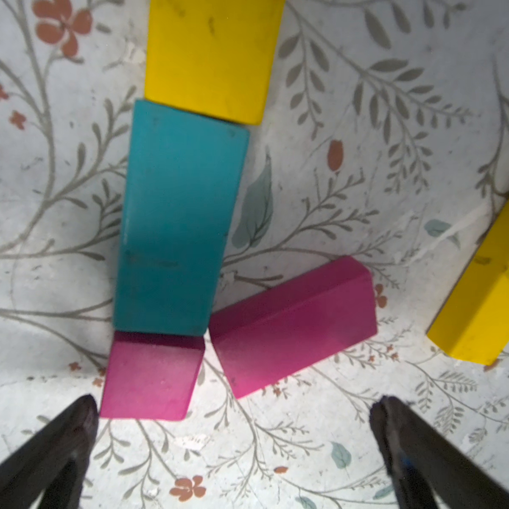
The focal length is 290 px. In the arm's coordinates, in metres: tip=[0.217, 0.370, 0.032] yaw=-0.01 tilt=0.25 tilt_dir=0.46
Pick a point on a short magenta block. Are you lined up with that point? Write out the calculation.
Short magenta block: pixel (275, 333)
Where the gripper would land: (239, 391)
Offset right in the picture ~ 0.013 m
Offset up in the picture ~ 0.021 m
Picture right, in the arm's axes = (cos(yaw), sin(yaw)) = (cos(-0.01), sin(-0.01)) = (1.000, -0.010)
Picture up, in the arm's axes = (-sin(yaw), cos(yaw)) = (0.010, 1.000)
Move = offset right * picture right + offset up * picture up = 0.013 * (1.000, -0.010) + 0.021 * (0.010, 1.000) = (0.013, 0.021) m
New position = tip + move = (0.217, 0.370) + (0.013, 0.021) = (0.230, 0.391) m
Length of the move = sqrt(0.013**2 + 0.021**2) = 0.025 m
Lined up (within 0.02 m)? 0.025 >= 0.02, so no
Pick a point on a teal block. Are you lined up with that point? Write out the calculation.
Teal block: pixel (188, 149)
Where the gripper would land: (239, 391)
Offset right in the picture ~ -0.014 m
Offset up in the picture ~ 0.078 m
Picture right, in the arm's axes = (cos(yaw), sin(yaw)) = (cos(-0.01), sin(-0.01)) = (1.000, -0.010)
Picture up, in the arm's axes = (-sin(yaw), cos(yaw)) = (0.010, 1.000)
Move = offset right * picture right + offset up * picture up = -0.014 * (1.000, -0.010) + 0.078 * (0.010, 1.000) = (-0.013, 0.078) m
New position = tip + move = (0.217, 0.370) + (-0.013, 0.078) = (0.204, 0.448) m
Length of the move = sqrt((-0.013)**2 + 0.078**2) = 0.079 m
Lined up (within 0.02 m)? 0.079 >= 0.02, so no
